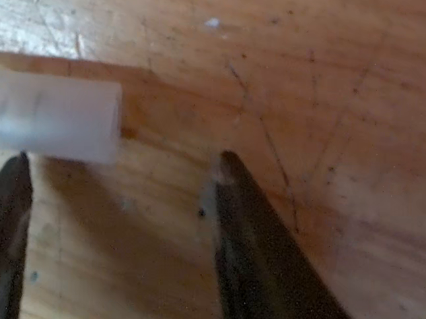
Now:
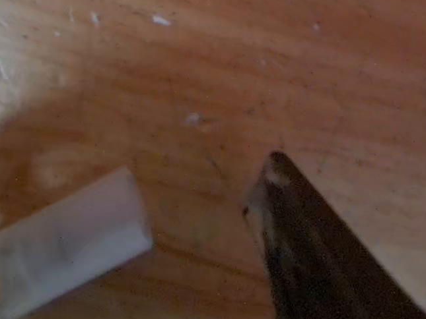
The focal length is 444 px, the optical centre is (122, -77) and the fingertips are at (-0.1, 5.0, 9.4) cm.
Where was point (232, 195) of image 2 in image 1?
[253, 107]
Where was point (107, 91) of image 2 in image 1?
out of view
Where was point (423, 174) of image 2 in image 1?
out of view
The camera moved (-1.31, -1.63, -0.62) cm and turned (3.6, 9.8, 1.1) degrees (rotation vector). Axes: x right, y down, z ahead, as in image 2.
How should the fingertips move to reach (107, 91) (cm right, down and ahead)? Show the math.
Same point in image 1: out of view, so can't triangulate
Estimated depth ≈ 10.4 cm
Right of the camera ≈ -0.3 cm
Down from the camera ≈ 3.7 cm
From the fingertips = (right, down, depth) - fingertips = (-0.3, 3.7, 10.4) - (-0.1, 5.0, 9.4) = (-0.2, -1.3, 1.0) cm
Would closing now pinch that exact spot? maybe
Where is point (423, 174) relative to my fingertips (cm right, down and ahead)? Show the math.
Same point in image 1: out of view, so can't triangulate
Estimated depth ≈ 10.3 cm
Right of the camera ≈ 7.0 cm
Down from the camera ≈ 5.5 cm
From the fingertips = (right, down, depth) - fingertips = (7.0, 5.5, 10.3) - (-0.1, 5.0, 9.4) = (7.1, 0.5, 0.9) cm
Would closing now pinch that exact spot? no
